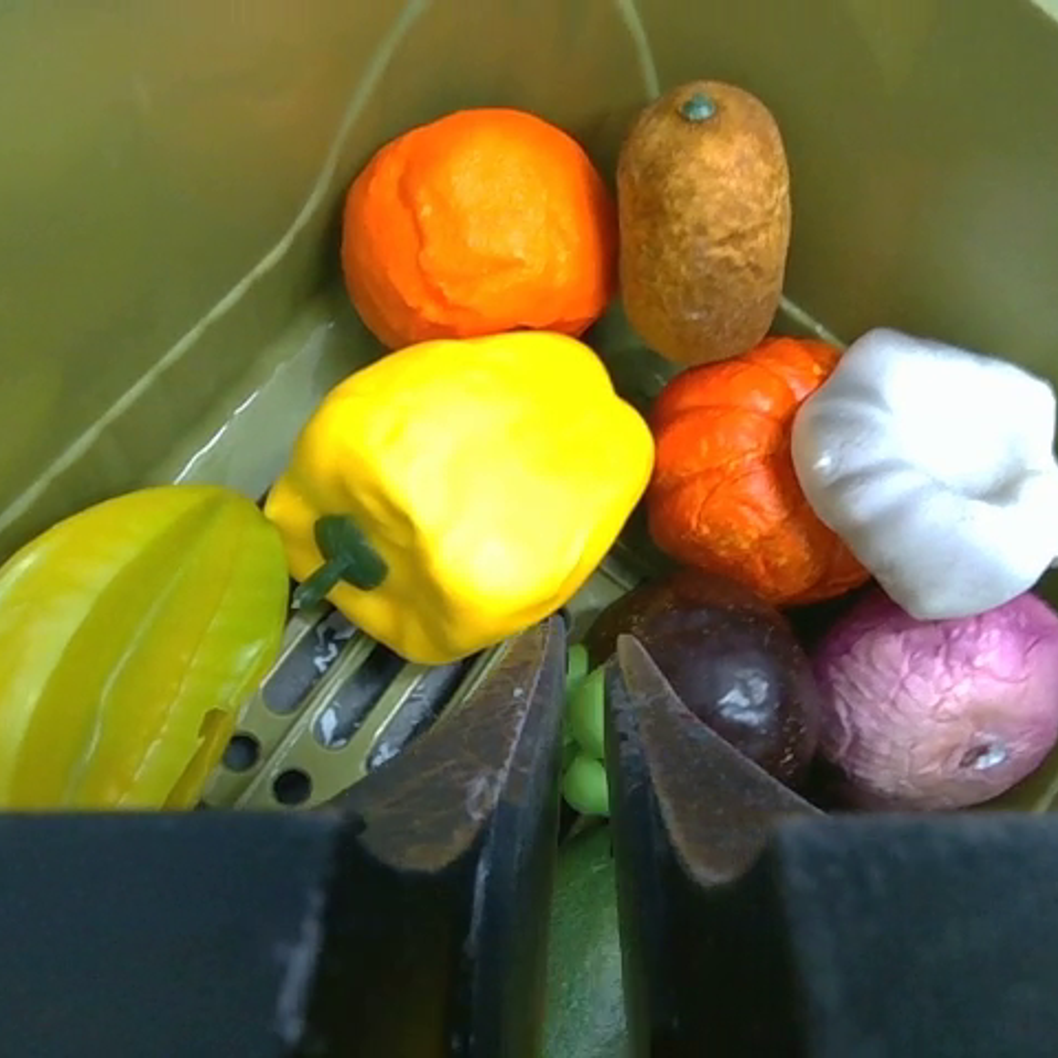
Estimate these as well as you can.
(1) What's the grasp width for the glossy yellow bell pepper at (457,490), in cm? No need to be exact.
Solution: 7cm.
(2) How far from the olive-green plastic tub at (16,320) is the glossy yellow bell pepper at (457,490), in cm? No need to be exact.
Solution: 9cm.
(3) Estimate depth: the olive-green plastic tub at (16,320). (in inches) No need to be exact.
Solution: 7in.
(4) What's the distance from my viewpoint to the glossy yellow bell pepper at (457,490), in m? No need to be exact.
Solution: 0.20m.
